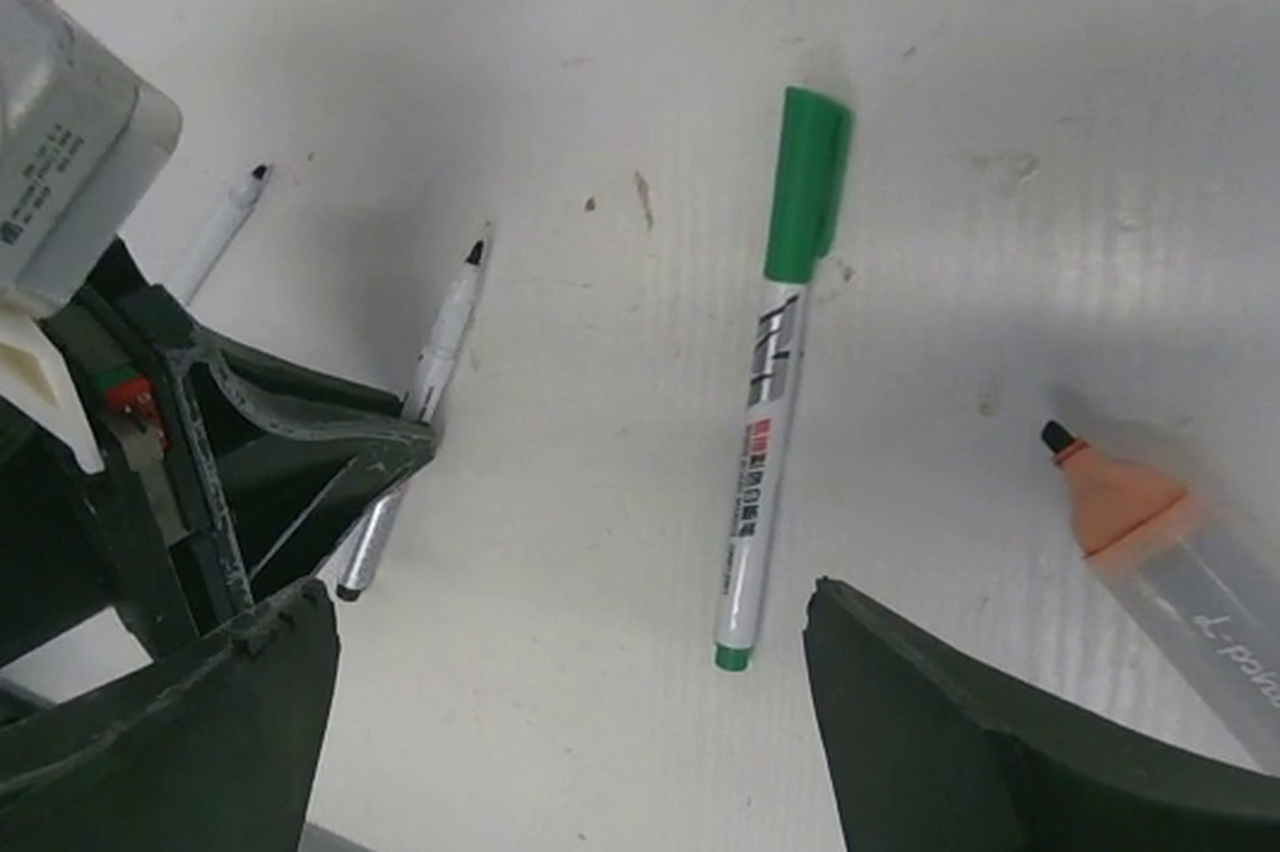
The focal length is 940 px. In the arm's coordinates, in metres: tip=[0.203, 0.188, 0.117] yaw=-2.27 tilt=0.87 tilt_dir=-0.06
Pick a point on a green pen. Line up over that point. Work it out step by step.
Green pen: pixel (814, 123)
Spot straight below the gripper: (808, 485)
Offset right in the image ~ 0.000 m
Offset up in the image ~ 0.082 m
Image right, in the arm's axes = (cos(yaw), sin(yaw)) = (cos(-2.27), sin(-2.27)) = (-0.644, -0.765)
Image up, in the arm's axes = (-sin(yaw), cos(yaw)) = (0.765, -0.644)
Move = offset right * image right + offset up * image up = 0.000 * (-0.644, -0.765) + 0.082 * (0.765, -0.644) = (0.063, -0.053) m
Target = tip + move = (0.203, 0.188) + (0.063, -0.053) = (0.266, 0.135) m
Length of the move = sqrt(0.063**2 + (-0.053)**2) = 0.082 m
Lined up to begin with (within 0.02 m)? 0.082 >= 0.02, so no
